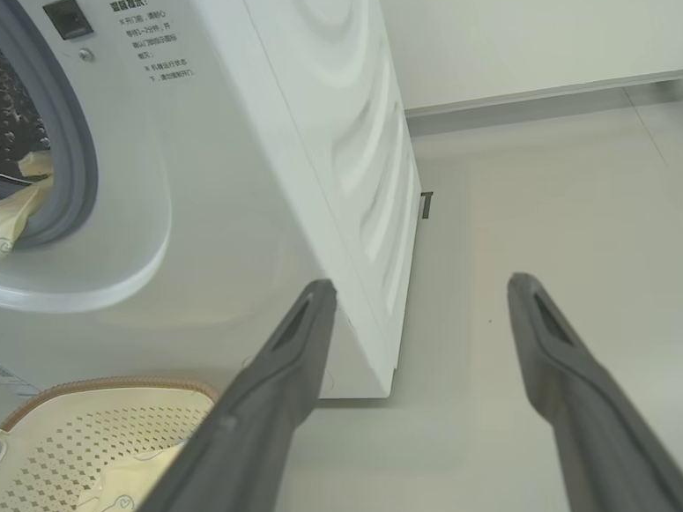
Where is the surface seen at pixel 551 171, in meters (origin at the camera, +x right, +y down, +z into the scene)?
(0.389, -0.157, 0.763)

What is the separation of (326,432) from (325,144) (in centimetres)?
35.1

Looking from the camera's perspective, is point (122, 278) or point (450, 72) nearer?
point (122, 278)

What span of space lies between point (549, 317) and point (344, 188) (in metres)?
0.335

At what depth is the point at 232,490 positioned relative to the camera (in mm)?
67

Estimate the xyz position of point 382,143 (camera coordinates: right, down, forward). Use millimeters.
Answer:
(51, -141, 549)

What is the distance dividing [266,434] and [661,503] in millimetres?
61

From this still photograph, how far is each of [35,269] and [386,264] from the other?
36.0 centimetres

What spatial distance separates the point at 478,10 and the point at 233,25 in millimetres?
666

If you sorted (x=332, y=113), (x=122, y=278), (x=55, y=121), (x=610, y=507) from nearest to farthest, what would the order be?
(x=610, y=507), (x=55, y=121), (x=332, y=113), (x=122, y=278)

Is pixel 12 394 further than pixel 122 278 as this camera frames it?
Yes

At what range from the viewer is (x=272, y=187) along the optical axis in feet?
1.048

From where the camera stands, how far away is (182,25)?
249mm

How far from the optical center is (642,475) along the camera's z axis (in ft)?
0.199

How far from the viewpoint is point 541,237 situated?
0.657m

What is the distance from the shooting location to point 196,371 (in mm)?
555

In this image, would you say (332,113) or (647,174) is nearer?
(332,113)

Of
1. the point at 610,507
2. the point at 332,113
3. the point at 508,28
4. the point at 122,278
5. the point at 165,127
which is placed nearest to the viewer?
the point at 610,507

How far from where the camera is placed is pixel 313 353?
0.311 ft

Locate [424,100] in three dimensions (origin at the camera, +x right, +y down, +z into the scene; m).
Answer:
(0.171, -0.325, 0.890)

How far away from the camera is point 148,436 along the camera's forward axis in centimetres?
57.9

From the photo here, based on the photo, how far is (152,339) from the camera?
1.692 ft

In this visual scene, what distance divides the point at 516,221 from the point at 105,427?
0.631 metres
